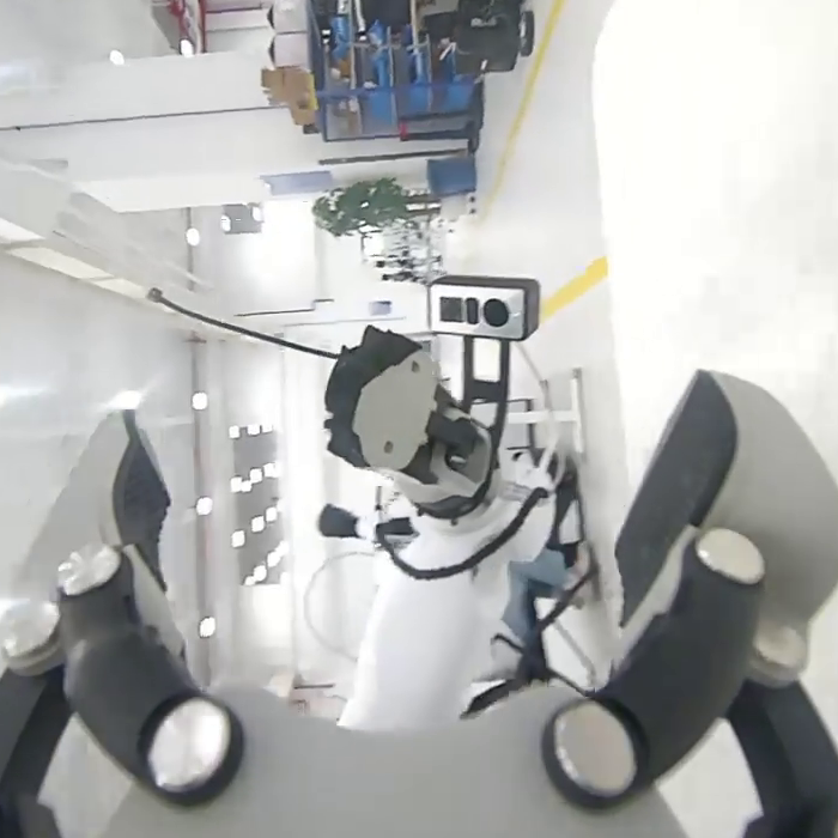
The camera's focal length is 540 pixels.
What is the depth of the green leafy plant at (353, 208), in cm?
614.2
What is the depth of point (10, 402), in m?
4.934
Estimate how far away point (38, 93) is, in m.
5.340
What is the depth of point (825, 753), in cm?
6.8
